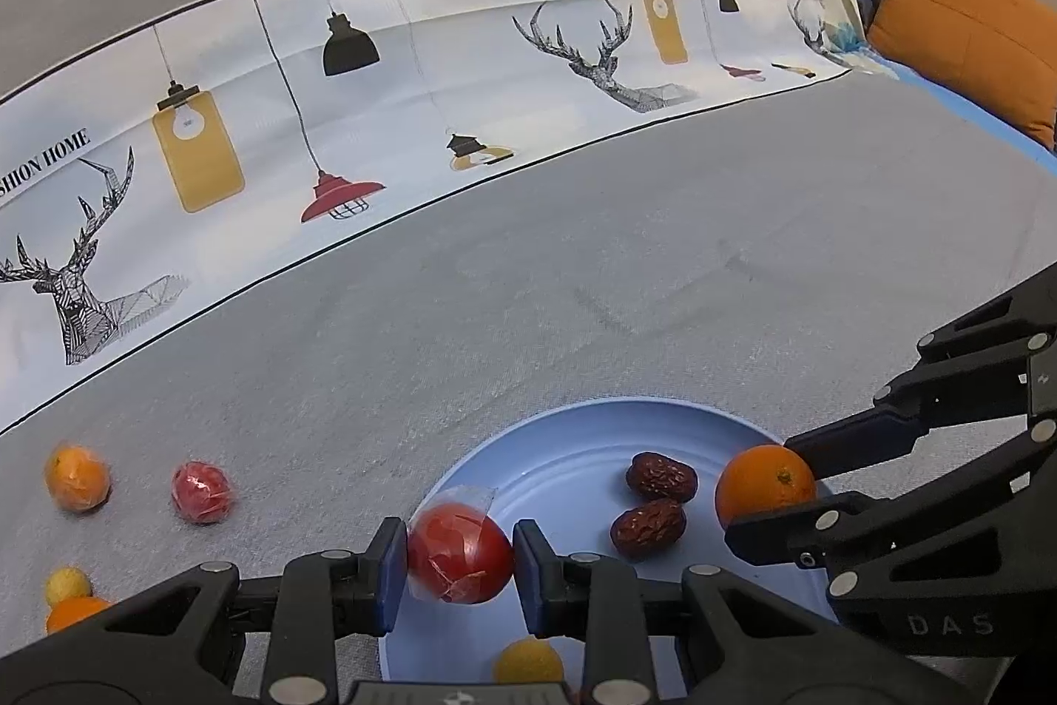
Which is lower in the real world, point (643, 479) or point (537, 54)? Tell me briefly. The one that's lower is point (643, 479).
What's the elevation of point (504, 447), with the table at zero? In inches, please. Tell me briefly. Point (504, 447) is 1.0 inches above the table.
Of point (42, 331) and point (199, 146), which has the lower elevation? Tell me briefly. The one that's lower is point (42, 331).
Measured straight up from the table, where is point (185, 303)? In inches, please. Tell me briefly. Relative to the table, the height of point (185, 303) is 0.0 inches.
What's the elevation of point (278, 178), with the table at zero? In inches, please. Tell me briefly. Point (278, 178) is 1.1 inches above the table.
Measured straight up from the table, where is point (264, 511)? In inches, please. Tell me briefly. Relative to the table, the height of point (264, 511) is 0.0 inches.
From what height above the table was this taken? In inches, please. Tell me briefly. The lens's height over the table is 8.8 inches.
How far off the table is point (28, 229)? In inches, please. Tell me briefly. Measured up from the table, point (28, 229) is at 3.5 inches.
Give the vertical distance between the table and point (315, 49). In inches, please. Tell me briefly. Point (315, 49) is 4.8 inches above the table.
